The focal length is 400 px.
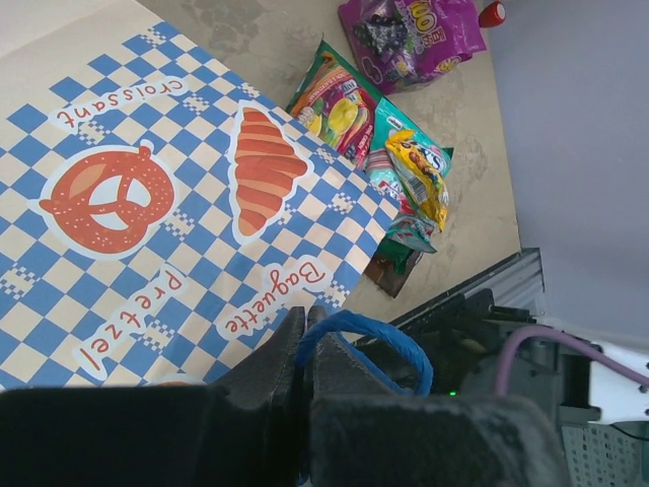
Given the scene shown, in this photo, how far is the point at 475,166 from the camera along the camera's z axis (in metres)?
0.711

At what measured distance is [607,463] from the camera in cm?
79.4

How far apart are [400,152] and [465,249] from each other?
0.334 meters

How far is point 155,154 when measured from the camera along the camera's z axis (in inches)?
7.30

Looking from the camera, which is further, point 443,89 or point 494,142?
point 494,142

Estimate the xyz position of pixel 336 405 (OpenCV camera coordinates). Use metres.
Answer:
(0.001, 0.013, 0.032)

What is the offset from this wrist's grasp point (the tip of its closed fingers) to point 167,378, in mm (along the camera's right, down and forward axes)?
(-58, 29, 13)

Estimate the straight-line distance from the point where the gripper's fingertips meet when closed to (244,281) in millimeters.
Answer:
49

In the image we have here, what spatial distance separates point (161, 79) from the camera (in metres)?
0.199

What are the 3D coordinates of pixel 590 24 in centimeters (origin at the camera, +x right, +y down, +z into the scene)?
(43.6, -37.1, 65.1)

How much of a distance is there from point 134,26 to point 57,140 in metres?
0.077

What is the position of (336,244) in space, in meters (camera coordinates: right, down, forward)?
(0.003, -0.002, 0.207)

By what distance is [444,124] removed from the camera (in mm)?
659

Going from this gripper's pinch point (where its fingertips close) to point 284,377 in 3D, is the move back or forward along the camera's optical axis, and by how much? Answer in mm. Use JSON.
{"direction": "back", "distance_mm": 68}

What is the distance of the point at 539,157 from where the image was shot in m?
0.772

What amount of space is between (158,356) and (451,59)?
1.520 feet

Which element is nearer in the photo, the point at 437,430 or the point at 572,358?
the point at 437,430

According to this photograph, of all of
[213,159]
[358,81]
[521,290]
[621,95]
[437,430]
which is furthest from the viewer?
[521,290]

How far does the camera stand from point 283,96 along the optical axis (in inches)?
18.85

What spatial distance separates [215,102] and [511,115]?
0.749 m

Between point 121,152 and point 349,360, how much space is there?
152 mm

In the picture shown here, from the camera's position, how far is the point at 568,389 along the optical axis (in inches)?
11.81

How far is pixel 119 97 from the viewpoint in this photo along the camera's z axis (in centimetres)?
18.8

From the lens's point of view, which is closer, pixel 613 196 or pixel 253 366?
pixel 253 366

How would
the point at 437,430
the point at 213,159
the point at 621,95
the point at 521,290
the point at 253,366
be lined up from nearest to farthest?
the point at 437,430, the point at 253,366, the point at 213,159, the point at 621,95, the point at 521,290

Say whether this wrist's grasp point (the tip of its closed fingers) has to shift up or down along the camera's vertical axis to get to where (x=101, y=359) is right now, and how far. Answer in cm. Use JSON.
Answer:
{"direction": "down", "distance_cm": 2.0}

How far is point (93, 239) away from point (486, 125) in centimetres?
72.5
